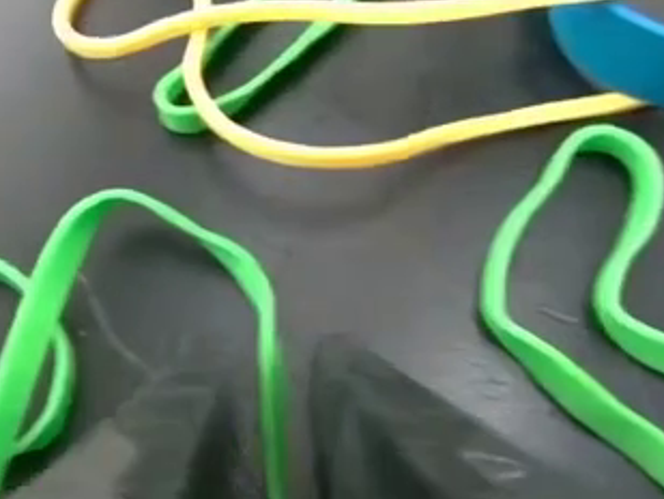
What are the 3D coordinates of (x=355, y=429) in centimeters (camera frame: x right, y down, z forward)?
(0.2, 2.0, 7.8)

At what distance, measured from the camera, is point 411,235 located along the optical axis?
0.366 ft

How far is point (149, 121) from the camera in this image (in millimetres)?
118

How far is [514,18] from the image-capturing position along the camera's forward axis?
5.05 inches

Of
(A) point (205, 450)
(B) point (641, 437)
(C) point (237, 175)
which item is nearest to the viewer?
(A) point (205, 450)

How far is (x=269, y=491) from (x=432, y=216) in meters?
0.049

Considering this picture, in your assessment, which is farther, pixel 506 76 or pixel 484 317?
pixel 506 76

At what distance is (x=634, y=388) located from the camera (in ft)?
0.328

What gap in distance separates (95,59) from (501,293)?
80mm

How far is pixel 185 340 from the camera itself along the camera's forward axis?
0.100 metres

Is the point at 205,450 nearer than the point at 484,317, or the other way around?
the point at 205,450

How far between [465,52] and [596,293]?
0.046 meters

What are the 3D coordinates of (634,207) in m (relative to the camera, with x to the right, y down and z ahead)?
(0.045, -0.006, 0.115)

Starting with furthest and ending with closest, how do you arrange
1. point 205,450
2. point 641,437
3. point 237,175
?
1. point 237,175
2. point 641,437
3. point 205,450

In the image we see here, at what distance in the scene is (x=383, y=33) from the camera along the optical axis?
0.415 feet

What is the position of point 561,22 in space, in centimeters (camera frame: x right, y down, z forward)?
(3.7, -3.7, 12.2)

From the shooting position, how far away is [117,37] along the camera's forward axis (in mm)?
122

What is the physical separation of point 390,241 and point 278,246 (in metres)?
0.017

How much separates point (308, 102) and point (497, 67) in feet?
0.106

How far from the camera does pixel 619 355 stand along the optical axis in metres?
0.107

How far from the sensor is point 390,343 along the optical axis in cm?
10.2
